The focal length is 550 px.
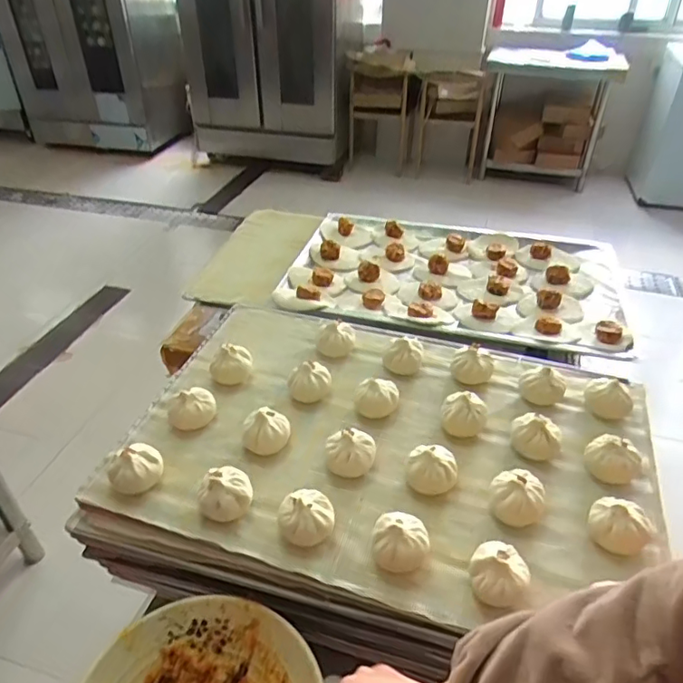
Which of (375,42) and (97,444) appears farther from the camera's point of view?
(375,42)

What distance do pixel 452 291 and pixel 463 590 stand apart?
553mm

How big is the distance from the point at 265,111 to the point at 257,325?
6.811 ft

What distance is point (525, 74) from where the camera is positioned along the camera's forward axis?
236.3cm

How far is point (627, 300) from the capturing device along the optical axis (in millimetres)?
2410

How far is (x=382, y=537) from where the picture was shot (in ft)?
1.712

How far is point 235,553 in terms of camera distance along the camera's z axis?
1.783 feet

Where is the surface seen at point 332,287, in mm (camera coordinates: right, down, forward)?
(-15, -93, 947)

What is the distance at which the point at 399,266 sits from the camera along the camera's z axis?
101.6cm

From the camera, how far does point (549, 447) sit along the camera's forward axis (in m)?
0.616

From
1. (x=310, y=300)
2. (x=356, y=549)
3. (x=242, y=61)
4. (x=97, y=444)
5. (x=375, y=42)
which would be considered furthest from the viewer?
(x=242, y=61)

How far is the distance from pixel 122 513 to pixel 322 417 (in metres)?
0.247

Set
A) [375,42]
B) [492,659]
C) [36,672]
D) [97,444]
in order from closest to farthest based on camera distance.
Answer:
[492,659] < [36,672] < [97,444] < [375,42]

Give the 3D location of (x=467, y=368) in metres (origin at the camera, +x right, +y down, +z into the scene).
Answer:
(0.164, 0.035, 0.716)

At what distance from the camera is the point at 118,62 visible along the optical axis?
98.33 inches

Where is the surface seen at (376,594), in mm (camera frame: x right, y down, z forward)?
(32, 234, 510)

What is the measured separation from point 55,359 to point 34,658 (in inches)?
38.51

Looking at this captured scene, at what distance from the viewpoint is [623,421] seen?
673 millimetres

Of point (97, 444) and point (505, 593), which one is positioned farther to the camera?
point (97, 444)

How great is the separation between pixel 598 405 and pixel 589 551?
190mm

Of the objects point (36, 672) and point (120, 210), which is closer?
point (36, 672)

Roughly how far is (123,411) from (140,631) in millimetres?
1615

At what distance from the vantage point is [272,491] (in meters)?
0.597
